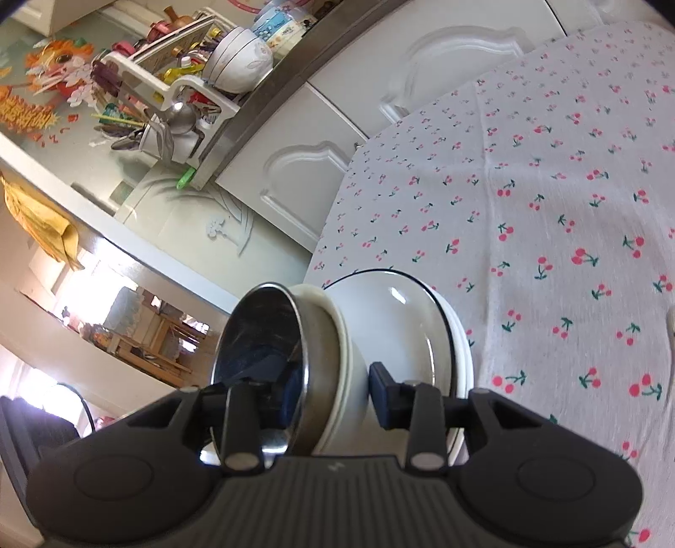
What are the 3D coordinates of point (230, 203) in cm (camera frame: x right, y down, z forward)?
(-28.1, -24.3, 79.0)

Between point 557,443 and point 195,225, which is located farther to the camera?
point 195,225

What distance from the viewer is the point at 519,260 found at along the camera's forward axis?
164 millimetres

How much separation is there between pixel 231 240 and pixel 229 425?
787 millimetres

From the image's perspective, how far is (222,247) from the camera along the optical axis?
777 mm

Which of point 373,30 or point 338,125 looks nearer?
point 373,30

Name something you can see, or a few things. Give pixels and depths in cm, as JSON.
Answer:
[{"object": "dish rack", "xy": [181, 97], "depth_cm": 47.7}, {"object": "white plate", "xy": [425, 321], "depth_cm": 14.4}, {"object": "cream bowl", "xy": [346, 358], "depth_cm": 11.1}, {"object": "steel bowl", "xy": [262, 332], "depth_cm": 16.6}]

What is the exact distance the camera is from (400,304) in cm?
15.4

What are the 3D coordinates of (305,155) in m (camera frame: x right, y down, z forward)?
(-0.057, -0.265, 0.560)

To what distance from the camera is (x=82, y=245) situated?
63.0 cm

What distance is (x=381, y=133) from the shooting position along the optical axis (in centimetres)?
44.4

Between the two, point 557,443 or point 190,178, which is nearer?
point 557,443

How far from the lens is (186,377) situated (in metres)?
2.360

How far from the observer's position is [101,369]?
1789 millimetres

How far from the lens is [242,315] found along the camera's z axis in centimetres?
16.4

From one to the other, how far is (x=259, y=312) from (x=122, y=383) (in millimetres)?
2392

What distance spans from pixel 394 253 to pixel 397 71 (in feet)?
1.026

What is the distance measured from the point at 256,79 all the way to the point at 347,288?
1.486 ft
